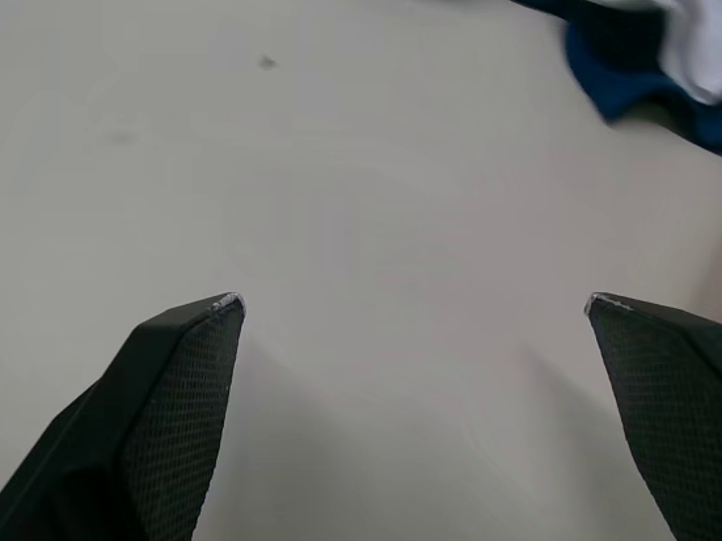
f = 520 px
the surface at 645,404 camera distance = 3.2 inches
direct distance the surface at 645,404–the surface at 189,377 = 2.8 inches
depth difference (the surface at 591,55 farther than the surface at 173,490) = 5.6 inches
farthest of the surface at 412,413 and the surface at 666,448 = the surface at 412,413
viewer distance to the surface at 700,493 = 2.6 inches
